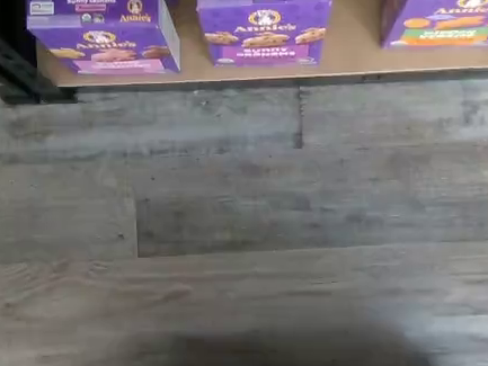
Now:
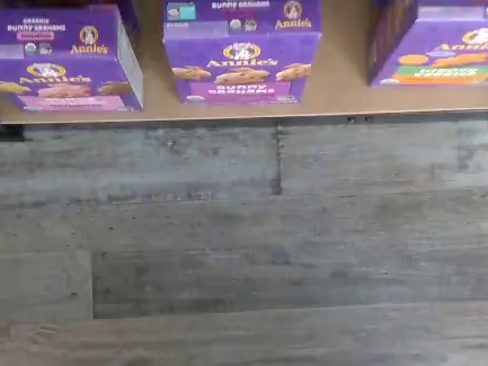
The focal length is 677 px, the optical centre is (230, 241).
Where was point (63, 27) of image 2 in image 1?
[113, 0]
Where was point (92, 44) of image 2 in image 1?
[138, 14]
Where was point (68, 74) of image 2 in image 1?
[117, 40]
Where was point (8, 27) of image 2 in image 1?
[68, 0]
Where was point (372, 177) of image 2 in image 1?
[385, 131]
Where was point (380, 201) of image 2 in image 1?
[392, 152]
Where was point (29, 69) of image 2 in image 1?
[85, 36]
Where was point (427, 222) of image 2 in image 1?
[434, 171]
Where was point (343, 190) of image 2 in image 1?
[358, 143]
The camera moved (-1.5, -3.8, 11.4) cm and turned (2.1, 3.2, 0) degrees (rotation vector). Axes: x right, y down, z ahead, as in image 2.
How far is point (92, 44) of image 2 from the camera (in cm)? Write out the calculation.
In image 1: (138, 14)
Lens distortion: small
With the camera's turn undone = (138, 14) rotated by (-2.1, -3.2, 0) degrees = (100, 39)
Disparity in x = 100 - 92 = 8 px, too small to triangulate
Depth by eye ≈ 58.9 cm
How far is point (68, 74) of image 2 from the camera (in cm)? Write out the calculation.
In image 1: (117, 40)
Lens distortion: small
With the camera's turn undone = (117, 40) rotated by (-2.1, -3.2, 0) degrees = (79, 65)
Disparity in x = 79 - 68 = 11 px
Pixels from centre = 79 - 230 = -151 px
Depth = (focal length · move right - pixels from centre · move ahead) / disparity = (677 · (-1.5) - (-151) · 11.4) / 11 = (-1015.5 - (-1721.4)) / 11 = 705.9 / 11 = 64.2 cm
